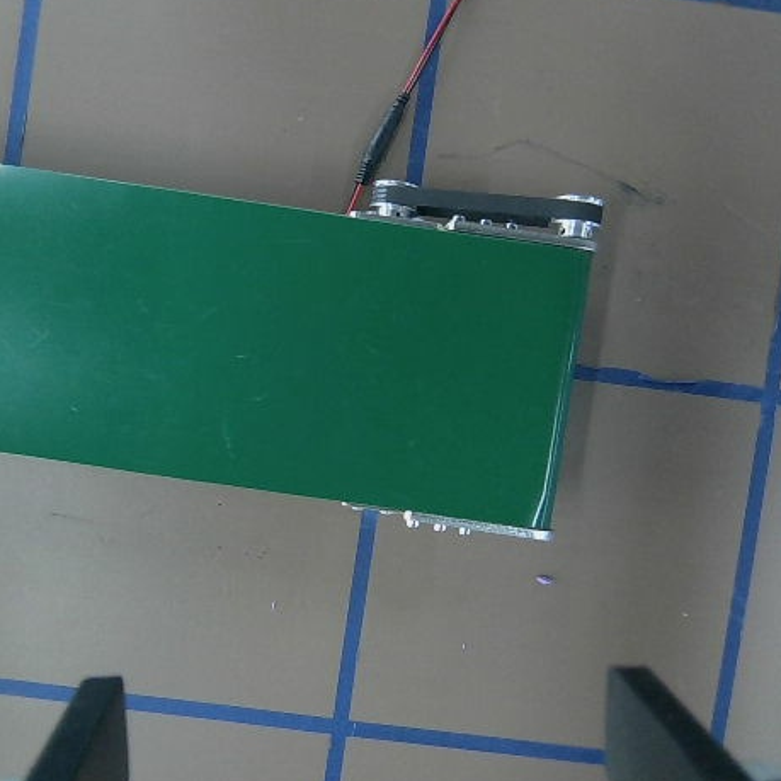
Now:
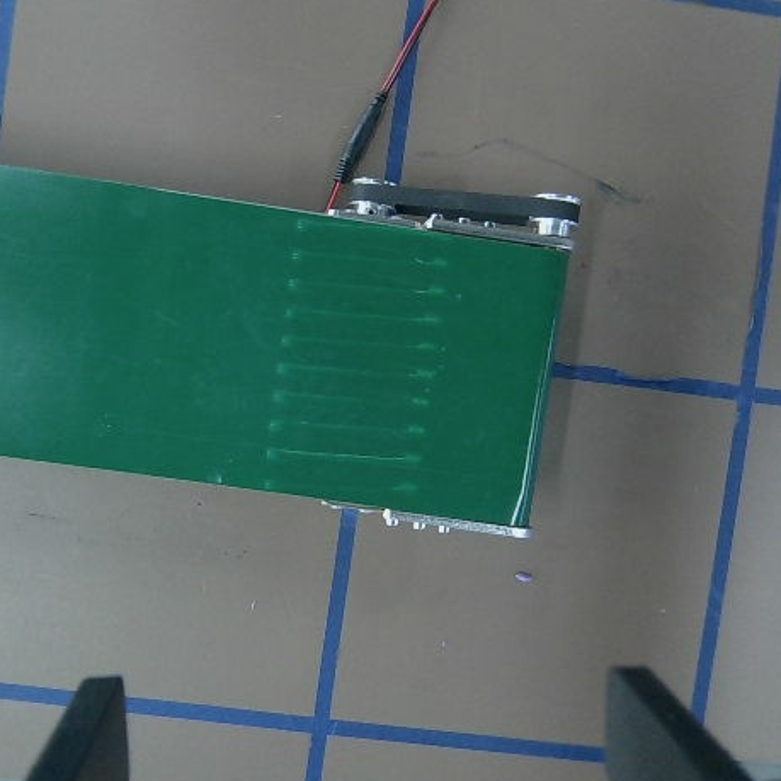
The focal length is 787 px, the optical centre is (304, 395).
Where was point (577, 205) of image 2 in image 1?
[600, 206]
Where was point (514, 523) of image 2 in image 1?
[535, 525]
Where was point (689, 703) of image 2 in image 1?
[709, 708]
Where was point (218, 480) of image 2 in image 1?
[239, 481]
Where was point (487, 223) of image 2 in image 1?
[509, 225]
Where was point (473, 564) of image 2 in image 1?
[494, 566]
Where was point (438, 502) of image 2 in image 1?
[458, 504]
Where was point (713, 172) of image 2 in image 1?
[737, 173]
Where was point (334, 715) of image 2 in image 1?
[353, 717]
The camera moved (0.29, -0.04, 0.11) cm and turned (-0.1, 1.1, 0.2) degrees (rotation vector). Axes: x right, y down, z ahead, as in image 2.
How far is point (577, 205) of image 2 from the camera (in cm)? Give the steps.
In image 1: (600, 206)
Lens distortion: small
Without the rotation = (600, 206) rotated by (0.1, -1.1, -0.2) degrees = (582, 205)
Shift in x = 582 - 577 = 5 px, too small to triangulate
Estimated depth: about 42.1 cm
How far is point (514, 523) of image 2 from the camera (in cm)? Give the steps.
In image 1: (535, 525)
Lens distortion: small
Without the rotation = (535, 525) rotated by (0.1, -1.1, -0.2) degrees = (519, 522)
Shift in x = 519 - 514 = 5 px, too small to triangulate
Estimated depth: about 42.1 cm
